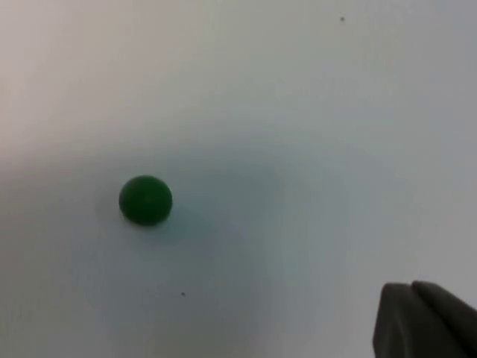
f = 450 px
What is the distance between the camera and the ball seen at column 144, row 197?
About 37.4 centimeters.
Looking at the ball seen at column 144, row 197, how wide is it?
My estimate is 4.4 centimeters.
